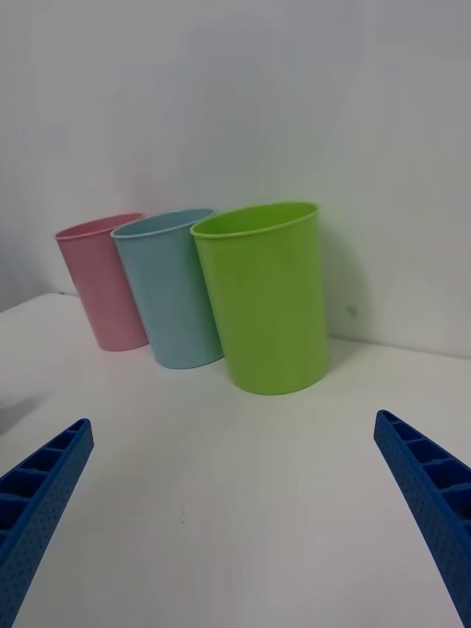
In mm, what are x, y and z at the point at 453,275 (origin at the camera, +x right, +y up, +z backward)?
(275, 52, -473)

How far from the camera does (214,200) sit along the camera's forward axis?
0.636 meters

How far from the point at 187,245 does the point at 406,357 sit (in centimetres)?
34.0

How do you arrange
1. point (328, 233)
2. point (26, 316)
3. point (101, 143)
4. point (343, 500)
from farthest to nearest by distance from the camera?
1. point (26, 316)
2. point (101, 143)
3. point (328, 233)
4. point (343, 500)

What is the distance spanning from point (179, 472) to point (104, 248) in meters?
0.381

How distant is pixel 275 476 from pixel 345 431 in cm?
9.6

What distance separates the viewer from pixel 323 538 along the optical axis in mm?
323

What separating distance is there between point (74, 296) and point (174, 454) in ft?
2.460

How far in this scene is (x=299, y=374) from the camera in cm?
50.5

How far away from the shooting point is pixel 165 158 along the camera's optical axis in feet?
2.157

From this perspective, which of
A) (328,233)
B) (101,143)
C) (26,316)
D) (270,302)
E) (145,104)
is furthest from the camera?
(26,316)

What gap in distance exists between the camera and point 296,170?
0.533 m

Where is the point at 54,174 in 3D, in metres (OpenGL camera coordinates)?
(-0.403, 0.326, -0.872)

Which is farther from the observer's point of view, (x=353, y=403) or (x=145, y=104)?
(x=145, y=104)

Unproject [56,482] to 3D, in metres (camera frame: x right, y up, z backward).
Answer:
(-0.054, -0.051, -0.118)

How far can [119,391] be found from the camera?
1.965ft

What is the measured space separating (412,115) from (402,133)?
21 mm

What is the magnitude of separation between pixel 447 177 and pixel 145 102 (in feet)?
1.565

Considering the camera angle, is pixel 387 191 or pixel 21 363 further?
pixel 21 363

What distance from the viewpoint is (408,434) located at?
0.135 metres

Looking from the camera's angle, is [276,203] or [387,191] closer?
[387,191]

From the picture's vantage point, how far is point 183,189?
66.3cm

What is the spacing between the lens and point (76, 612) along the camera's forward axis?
1.023 ft
